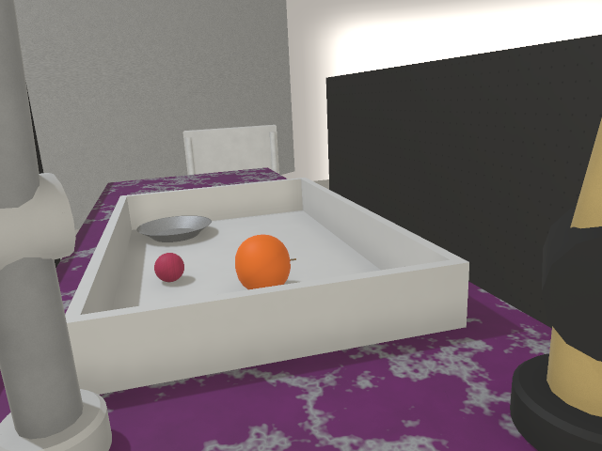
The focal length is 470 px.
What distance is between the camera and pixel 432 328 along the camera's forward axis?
0.51 m

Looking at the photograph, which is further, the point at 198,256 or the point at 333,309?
the point at 198,256

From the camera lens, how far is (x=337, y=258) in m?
0.74

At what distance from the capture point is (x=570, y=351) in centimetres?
32.8

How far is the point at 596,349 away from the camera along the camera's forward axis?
0.982ft

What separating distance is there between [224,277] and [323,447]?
1.202ft

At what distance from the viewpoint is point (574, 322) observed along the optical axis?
0.30m

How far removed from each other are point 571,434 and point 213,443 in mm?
248

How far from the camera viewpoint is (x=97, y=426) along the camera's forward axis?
0.33 metres

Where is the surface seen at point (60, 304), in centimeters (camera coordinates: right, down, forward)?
(-16.8, 5.6, 31.8)

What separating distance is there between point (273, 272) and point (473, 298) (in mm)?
249

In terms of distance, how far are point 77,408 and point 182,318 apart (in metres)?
0.12

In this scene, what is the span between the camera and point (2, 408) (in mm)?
405

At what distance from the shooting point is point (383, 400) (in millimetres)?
400

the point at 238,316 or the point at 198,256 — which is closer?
the point at 238,316

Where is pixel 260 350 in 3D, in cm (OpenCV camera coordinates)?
(-4.0, 12.3, 45.5)
